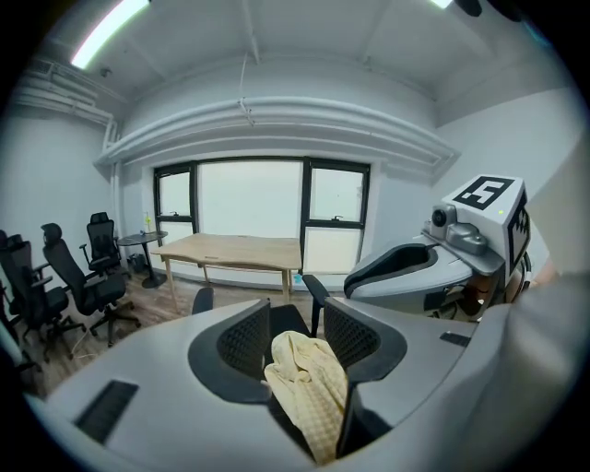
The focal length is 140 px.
Question: Could you check if the wooden table located at (230, 248) is closer to the camera than 200 cm?
Answer: Yes

Question: How far from the camera would you say the point at (351, 183) is (centimeters)?
Answer: 201 cm

